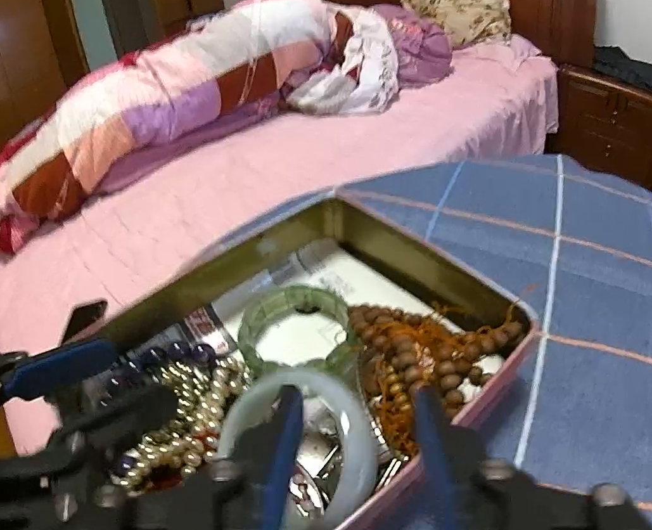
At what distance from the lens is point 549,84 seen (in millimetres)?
1148

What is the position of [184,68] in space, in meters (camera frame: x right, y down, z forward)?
(-0.325, -0.451, 0.767)

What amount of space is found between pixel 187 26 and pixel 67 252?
3.767 feet

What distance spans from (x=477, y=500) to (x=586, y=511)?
0.03 meters

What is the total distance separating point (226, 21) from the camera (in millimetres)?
780

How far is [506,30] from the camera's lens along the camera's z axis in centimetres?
123.2

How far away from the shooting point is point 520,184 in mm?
289

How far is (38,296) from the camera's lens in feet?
1.79

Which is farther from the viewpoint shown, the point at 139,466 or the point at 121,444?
the point at 139,466

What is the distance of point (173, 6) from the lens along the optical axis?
7.357 feet

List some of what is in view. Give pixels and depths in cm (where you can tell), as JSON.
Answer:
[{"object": "white bangle", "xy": [362, 455]}, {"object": "nightstand", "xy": [618, 119], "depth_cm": 112.0}, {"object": "green bangle", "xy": [295, 303]}, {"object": "open tin box", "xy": [424, 252], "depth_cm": 19.6}]

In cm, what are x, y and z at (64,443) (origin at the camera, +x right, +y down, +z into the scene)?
(-8.3, 5.2, 9.1)

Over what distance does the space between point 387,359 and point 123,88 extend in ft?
2.94

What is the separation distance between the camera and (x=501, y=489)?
0.07m

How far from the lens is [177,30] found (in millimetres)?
2355

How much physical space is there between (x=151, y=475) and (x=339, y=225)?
0.18 metres

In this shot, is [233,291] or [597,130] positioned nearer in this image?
[233,291]

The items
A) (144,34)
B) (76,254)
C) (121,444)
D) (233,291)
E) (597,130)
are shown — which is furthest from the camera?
(144,34)
